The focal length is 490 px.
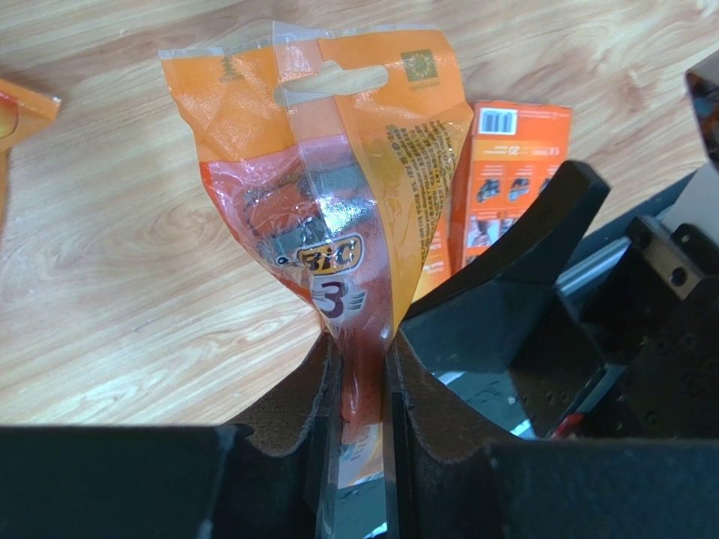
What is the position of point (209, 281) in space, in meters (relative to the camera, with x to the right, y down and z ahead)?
(-0.099, 0.008, 0.322)

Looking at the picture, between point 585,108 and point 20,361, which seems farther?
point 585,108

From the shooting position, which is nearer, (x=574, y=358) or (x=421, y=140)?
(x=421, y=140)

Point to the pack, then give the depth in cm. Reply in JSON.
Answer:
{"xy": [331, 192], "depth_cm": 11.3}

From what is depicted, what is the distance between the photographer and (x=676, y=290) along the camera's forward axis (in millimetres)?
144

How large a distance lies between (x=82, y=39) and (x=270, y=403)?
26.2 centimetres

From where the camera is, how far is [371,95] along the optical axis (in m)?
0.113

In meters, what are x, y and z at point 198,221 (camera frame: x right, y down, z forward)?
(-0.102, -0.030, 0.310)

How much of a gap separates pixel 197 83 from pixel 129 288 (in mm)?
225

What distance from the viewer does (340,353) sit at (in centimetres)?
11.7

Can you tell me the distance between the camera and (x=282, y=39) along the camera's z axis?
11.0cm

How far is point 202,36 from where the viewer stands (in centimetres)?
28.5

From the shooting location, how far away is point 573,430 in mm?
172

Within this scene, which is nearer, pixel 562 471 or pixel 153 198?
pixel 562 471

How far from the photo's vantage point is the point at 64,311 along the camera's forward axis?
11.37 inches

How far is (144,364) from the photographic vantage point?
1.042 ft

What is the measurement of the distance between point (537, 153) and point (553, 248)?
0.809ft

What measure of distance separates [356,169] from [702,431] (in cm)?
11.3
